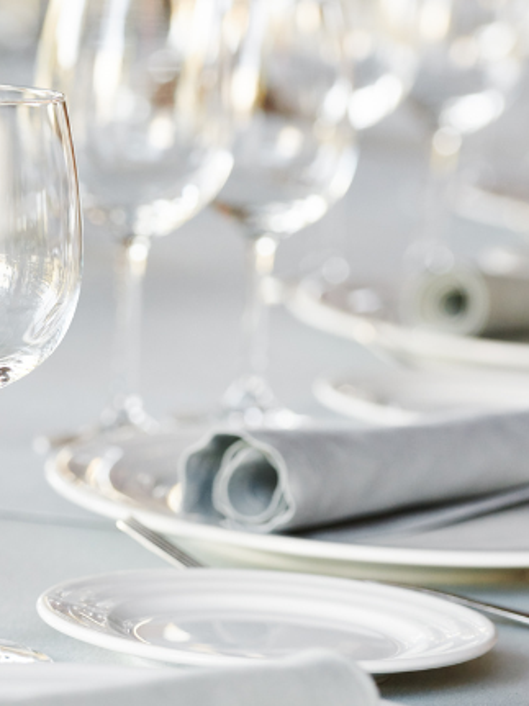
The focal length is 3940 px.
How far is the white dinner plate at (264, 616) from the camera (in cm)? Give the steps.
Edges: (37, 608), (495, 634)
Physical size ≈ 16.5 cm
Apparent size = √((495 − 37)² + (634 − 608)²) = 459 px
Distance = focal length × physical size / apparent size = 3940 × 16.5 / 459 = 141.6 cm
